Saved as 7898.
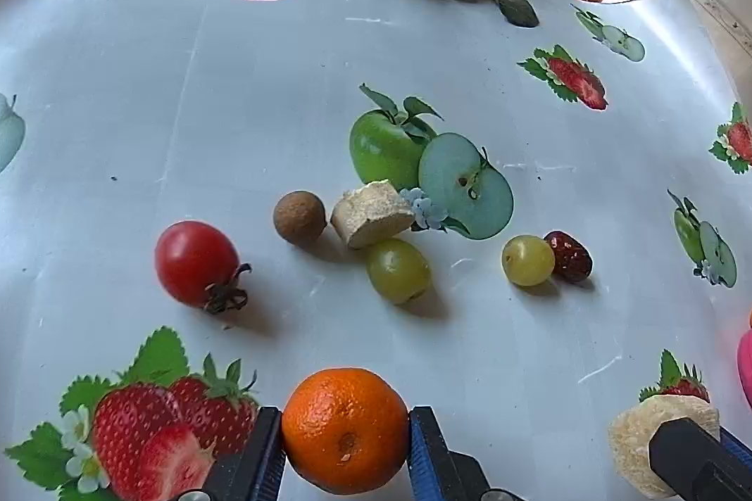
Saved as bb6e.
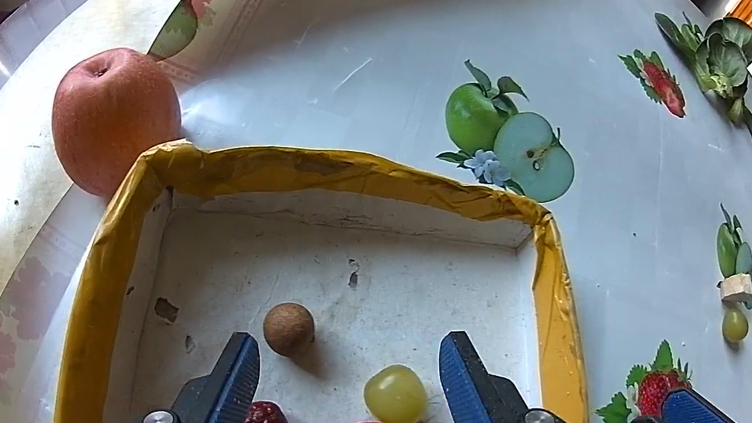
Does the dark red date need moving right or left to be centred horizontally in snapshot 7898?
Left.
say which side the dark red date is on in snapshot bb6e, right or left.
Left.
